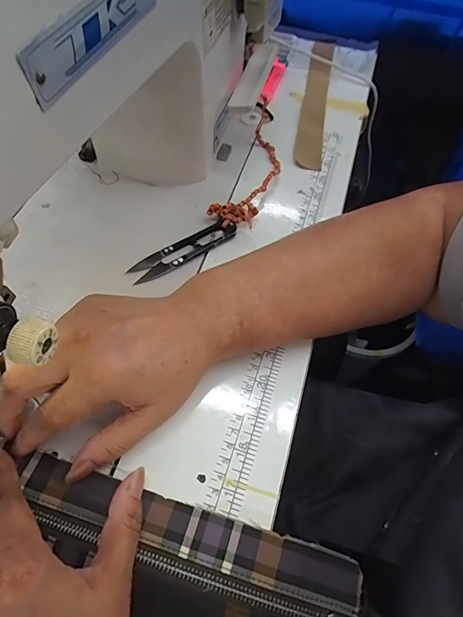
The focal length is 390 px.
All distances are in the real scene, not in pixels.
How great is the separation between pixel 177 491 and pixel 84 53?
243mm

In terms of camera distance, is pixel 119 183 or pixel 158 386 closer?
pixel 158 386

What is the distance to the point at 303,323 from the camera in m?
0.278

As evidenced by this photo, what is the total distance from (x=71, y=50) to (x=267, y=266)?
167 millimetres

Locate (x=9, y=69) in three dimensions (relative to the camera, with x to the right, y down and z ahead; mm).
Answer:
(-80, -87, 141)

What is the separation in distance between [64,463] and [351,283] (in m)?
0.230

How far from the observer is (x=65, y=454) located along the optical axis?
257 millimetres

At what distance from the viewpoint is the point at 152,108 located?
32.2cm

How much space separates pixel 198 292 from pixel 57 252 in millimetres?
155

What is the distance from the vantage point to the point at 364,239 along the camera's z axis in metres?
0.286

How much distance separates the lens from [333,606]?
0.227 meters

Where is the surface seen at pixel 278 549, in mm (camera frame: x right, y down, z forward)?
(28, 143, 231)

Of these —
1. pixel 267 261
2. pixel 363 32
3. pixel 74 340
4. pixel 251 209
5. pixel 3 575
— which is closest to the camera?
pixel 3 575

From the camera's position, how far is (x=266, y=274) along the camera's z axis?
27.4 centimetres

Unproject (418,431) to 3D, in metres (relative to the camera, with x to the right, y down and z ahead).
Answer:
(0.209, 0.137, 0.435)

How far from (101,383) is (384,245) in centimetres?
21.5

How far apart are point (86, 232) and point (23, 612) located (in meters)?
0.276

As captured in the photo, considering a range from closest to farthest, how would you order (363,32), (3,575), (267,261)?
(3,575) → (267,261) → (363,32)

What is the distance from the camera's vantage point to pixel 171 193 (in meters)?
0.380

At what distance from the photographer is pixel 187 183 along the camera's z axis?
0.384m

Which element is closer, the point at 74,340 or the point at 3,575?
the point at 3,575

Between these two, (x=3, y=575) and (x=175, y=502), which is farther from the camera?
(x=175, y=502)

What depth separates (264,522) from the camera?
24.1 centimetres
